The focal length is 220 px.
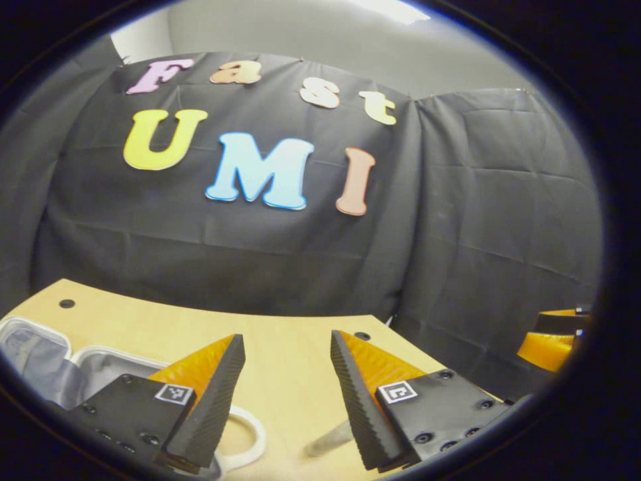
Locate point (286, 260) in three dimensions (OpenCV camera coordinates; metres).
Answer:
(-0.134, 0.093, 0.844)

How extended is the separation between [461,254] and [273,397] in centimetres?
112.5

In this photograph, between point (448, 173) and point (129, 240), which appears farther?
point (448, 173)

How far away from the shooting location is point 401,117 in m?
0.921

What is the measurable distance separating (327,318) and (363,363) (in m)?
0.683

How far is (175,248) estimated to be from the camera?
67.3 cm

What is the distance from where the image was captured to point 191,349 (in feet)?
1.199

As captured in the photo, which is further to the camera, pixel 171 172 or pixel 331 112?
pixel 331 112

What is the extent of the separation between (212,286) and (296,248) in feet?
1.249

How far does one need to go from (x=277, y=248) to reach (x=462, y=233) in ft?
3.180

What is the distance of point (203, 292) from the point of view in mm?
729

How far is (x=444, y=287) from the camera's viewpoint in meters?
0.985

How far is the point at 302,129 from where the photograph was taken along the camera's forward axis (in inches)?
31.56

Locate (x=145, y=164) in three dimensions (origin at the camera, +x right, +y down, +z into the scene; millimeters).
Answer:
(-684, -362, 592)

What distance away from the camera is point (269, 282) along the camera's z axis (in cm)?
83.0

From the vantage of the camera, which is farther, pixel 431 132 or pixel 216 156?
pixel 431 132

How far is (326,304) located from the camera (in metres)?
0.940

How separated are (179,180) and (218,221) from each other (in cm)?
24.9

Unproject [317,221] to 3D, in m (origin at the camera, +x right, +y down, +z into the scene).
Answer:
(-0.011, -0.088, 0.870)

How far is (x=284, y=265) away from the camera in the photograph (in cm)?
84.4

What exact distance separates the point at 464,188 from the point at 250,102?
47.09 inches
